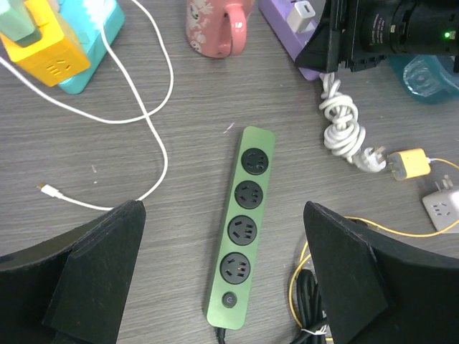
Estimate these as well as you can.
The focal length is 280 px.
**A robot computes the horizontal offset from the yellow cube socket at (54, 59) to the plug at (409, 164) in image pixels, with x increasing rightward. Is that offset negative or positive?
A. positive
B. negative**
A.

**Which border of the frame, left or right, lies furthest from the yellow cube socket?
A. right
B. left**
A.

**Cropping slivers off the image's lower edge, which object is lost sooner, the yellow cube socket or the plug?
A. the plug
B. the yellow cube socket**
A.

